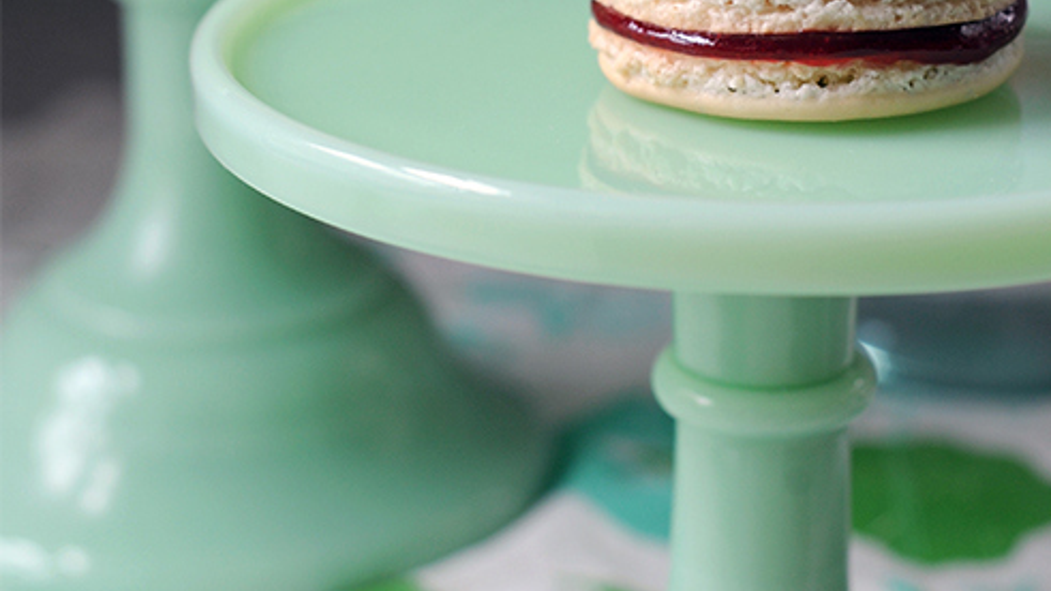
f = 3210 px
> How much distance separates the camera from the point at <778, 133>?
32.4 centimetres
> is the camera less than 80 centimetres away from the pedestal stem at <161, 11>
yep
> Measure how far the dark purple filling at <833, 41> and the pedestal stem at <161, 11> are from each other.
20.1 centimetres
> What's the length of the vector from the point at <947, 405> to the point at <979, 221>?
25.2 centimetres
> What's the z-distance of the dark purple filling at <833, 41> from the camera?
32.4 centimetres
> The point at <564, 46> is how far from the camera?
35.1 centimetres
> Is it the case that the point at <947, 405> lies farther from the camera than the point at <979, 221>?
yep
